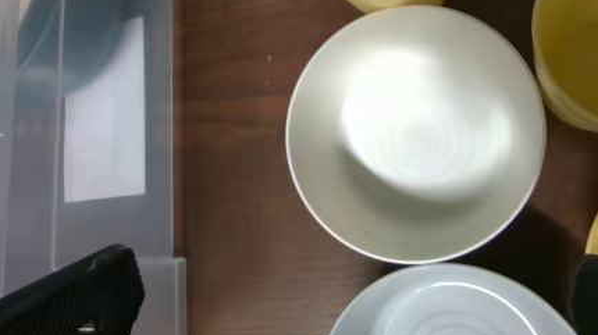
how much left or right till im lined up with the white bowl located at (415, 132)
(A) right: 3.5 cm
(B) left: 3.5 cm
A
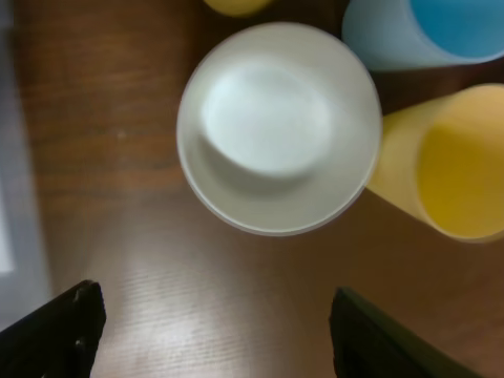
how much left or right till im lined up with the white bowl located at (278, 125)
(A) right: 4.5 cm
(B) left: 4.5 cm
A
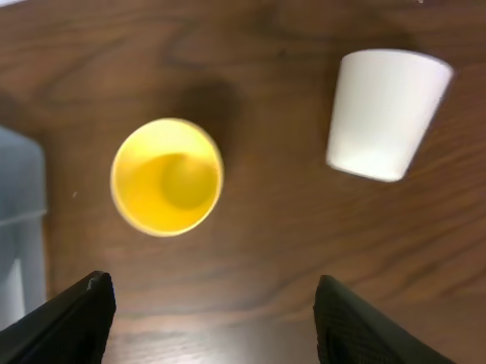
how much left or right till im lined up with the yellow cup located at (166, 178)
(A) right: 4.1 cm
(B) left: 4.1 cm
B
